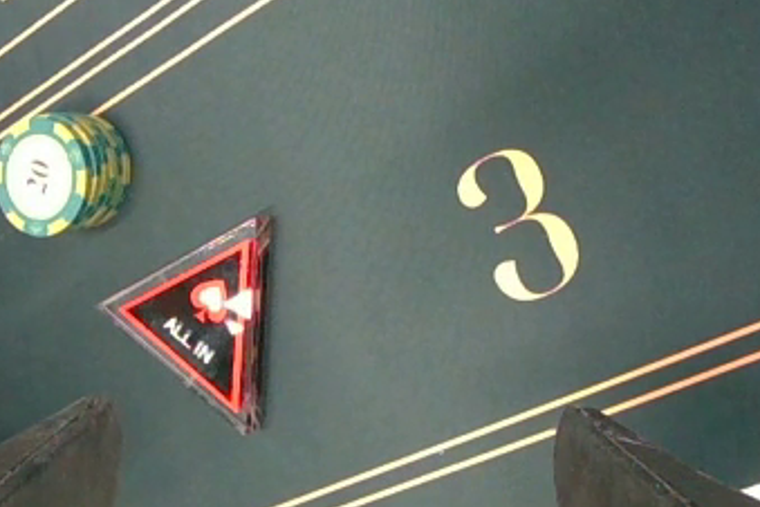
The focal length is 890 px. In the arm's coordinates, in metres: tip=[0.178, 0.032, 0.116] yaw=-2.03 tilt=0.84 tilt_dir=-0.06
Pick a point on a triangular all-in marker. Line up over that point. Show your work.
Triangular all-in marker: pixel (196, 315)
Going straight down, the gripper lands at: (502, 328)
Error right in the picture ~ -0.101 m
Error up in the picture ~ -0.001 m
Picture right, in the arm's axes = (cos(yaw), sin(yaw)) = (cos(-2.03), sin(-2.03)) = (-0.443, -0.896)
Picture up, in the arm's axes = (-sin(yaw), cos(yaw)) = (0.896, -0.443)
Move = error right * picture right + error up * picture up = -0.101 * (-0.443, -0.896) + (-0.001) * (0.896, -0.443) = (0.044, 0.091) m
Goal = tip + move = (0.178, 0.032) + (0.044, 0.091) = (0.222, 0.123) m
Distance to move = sqrt(0.044**2 + 0.091**2) = 0.101 m
Lined up before moving (within 0.02 m)? 0.101 >= 0.02, so no
